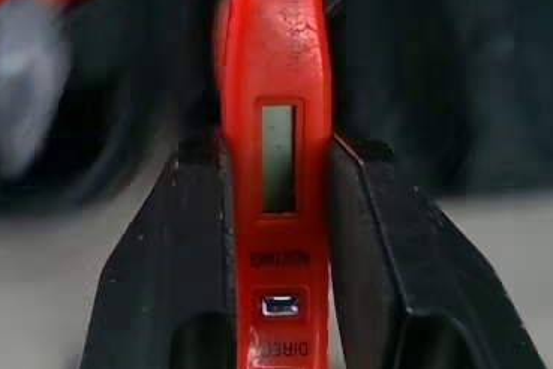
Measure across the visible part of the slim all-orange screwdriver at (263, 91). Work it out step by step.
Real size: about 1.7 cm
Opposite edges: (221, 93), (332, 90)
Size in the image = sqrt((332 - 221)^2 + (93 - 90)^2) = 111 px
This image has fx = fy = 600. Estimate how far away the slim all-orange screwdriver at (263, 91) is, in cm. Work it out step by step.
Depth = focal length * real size / size in the image = 600 * 1.7 / 111 = 9.2 cm
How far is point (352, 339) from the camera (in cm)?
7.4
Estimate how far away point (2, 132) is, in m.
0.160
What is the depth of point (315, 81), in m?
0.089
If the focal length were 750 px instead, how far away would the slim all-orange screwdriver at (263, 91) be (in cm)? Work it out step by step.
Depth = focal length * real size / size in the image = 750 * 1.7 / 111 = 11.5 cm
